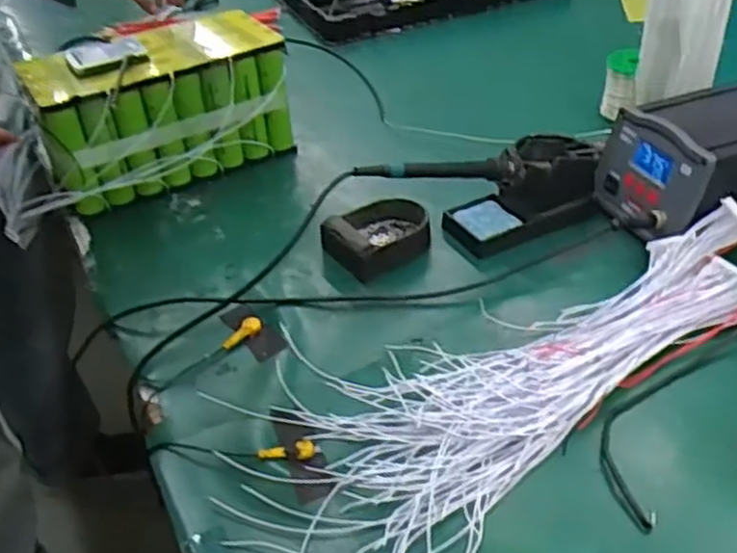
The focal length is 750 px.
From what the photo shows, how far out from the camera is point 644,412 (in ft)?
1.885

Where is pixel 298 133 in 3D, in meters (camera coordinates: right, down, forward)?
(-0.092, -0.187, 0.981)

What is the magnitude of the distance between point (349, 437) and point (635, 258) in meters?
0.339

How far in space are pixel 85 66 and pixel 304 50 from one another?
43.9cm

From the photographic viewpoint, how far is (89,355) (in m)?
1.257

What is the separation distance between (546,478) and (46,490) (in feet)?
2.988

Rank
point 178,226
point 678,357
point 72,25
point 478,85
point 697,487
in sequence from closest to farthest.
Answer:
point 697,487 < point 678,357 < point 178,226 < point 478,85 < point 72,25

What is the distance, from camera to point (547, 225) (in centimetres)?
75.4

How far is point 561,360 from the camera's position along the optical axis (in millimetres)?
594

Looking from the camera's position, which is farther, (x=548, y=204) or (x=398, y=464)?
(x=548, y=204)

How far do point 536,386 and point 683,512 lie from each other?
0.130m

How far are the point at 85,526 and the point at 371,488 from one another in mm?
860

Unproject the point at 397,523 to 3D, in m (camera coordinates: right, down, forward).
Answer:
(0.019, 0.164, 0.502)

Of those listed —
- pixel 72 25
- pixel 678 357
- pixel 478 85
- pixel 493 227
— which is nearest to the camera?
pixel 678 357

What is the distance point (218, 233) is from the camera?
0.803 meters

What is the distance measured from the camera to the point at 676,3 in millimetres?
707

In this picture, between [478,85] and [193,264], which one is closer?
[193,264]

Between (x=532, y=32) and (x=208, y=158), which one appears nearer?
(x=208, y=158)

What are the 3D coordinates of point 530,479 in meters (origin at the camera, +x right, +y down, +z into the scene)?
(0.114, 0.143, 0.535)

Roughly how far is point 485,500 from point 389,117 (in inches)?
25.09

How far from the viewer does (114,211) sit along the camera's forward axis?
33.74 inches

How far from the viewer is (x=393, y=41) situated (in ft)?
3.958

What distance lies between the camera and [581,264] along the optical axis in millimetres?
720
